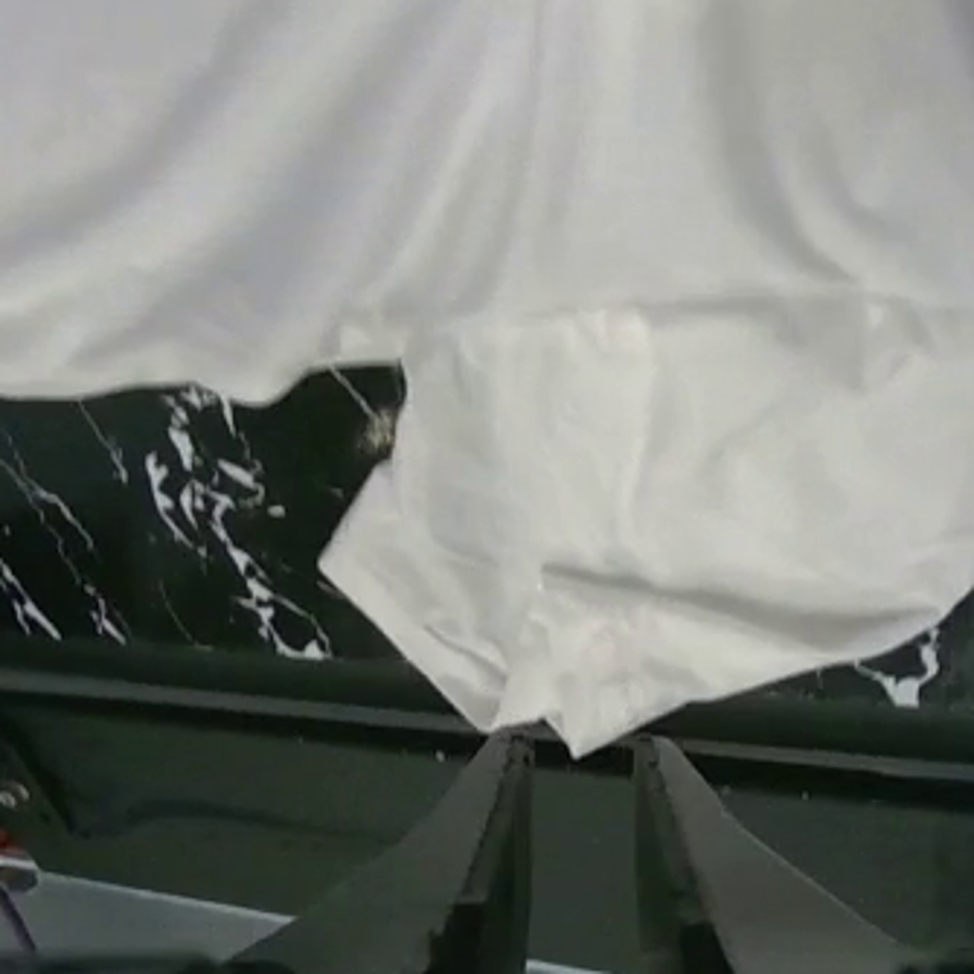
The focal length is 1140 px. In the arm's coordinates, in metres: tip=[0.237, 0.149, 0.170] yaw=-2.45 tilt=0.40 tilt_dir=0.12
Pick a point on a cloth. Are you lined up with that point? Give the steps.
Cloth: pixel (771, 234)
Spot straight below the gripper: (810, 306)
Gap right in the picture ≈ -0.010 m
Gap up in the picture ≈ 0.016 m
Picture right, in the arm's axes = (cos(yaw), sin(yaw)) = (cos(-2.45), sin(-2.45)) = (-0.770, -0.638)
Picture up, in the arm's axes = (-sin(yaw), cos(yaw)) = (0.638, -0.770)
Move = gap right × picture right + gap up × picture up = -0.010 × (-0.770, -0.638) + 0.016 × (0.638, -0.770) = (0.018, -0.006) m
Target = tip + move = (0.237, 0.149) + (0.018, -0.006) = (0.255, 0.143) m
Length of the move = √(0.018² + (-0.006)²) = 0.019 m
Lined up (within 0.02 m)? 0.019 < 0.02, so yes
